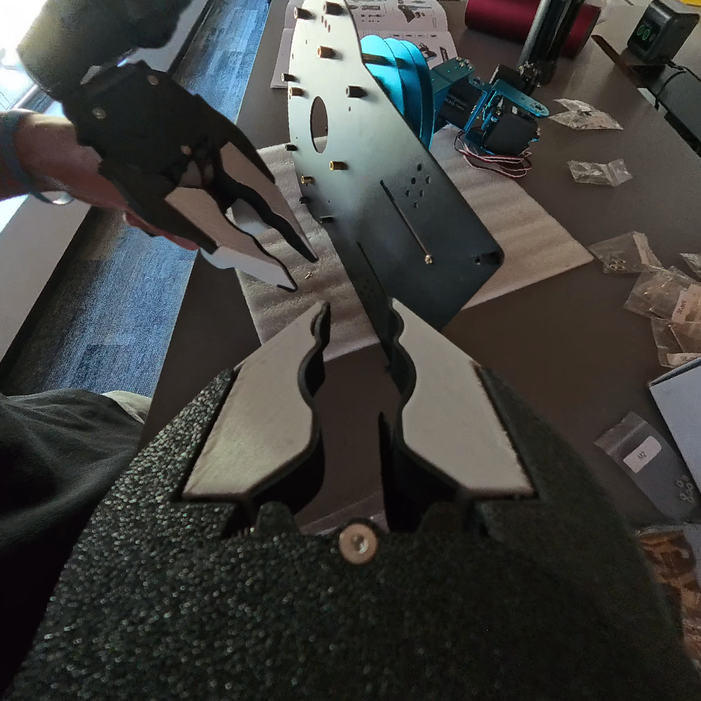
1. What's the z-distance of pixel (585, 476) from the camera (cm)?
In camera coordinates, pixel (585, 476) has a depth of 6.5 centimetres.
2. What's the z-distance of pixel (587, 438) from the camera (cm)?
In camera coordinates, pixel (587, 438) has a depth of 22.4 centimetres.
3. What's the z-distance of the black metal plate located at (373, 288) from the camera (cm)?
In camera coordinates, the black metal plate located at (373, 288) has a depth of 24.6 centimetres.
4. What's the z-distance of the booklet located at (394, 19) from the camera (cm)?
In camera coordinates, the booklet located at (394, 19) has a depth of 54.5 centimetres.
5. What's the z-distance of the red cylinder located at (515, 11) from the camera (cm)?
In camera coordinates, the red cylinder located at (515, 11) has a depth of 49.0 centimetres.
6. What's the z-distance of the blue servo bracket located at (490, 107) from the camera (cm)?
In camera coordinates, the blue servo bracket located at (490, 107) has a depth of 33.8 centimetres.
